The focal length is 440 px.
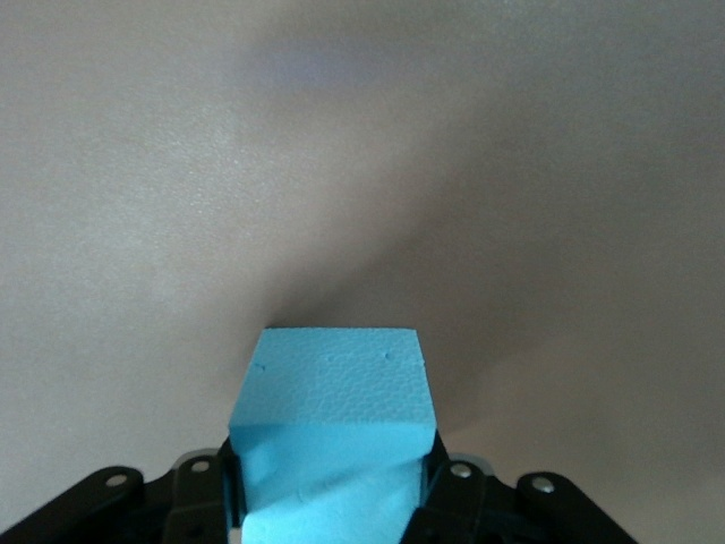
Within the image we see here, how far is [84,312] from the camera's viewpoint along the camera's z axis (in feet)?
0.55

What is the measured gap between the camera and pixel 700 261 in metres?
0.17

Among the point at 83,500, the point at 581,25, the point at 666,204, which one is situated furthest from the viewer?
the point at 666,204

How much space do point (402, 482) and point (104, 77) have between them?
0.16 m

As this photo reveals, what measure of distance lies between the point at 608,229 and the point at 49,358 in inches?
8.74

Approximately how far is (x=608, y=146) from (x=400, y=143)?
0.241 ft

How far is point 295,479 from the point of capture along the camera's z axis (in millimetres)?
125

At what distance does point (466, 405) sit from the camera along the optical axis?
0.611 feet

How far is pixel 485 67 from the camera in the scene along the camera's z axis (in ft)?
0.47

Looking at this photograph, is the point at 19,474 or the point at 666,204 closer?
the point at 666,204

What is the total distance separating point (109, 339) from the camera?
17.0 centimetres

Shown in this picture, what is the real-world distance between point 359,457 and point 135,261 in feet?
0.35

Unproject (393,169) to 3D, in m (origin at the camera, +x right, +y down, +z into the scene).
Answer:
(0.010, -0.037, 0.153)

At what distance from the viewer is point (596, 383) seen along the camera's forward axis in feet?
0.61

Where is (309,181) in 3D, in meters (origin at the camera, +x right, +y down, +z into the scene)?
(-0.020, -0.033, 0.153)

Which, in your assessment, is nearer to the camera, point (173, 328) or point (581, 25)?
point (581, 25)

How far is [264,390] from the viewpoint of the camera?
13.3 centimetres
